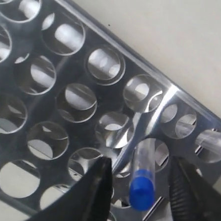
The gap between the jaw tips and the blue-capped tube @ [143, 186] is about 12 mm.
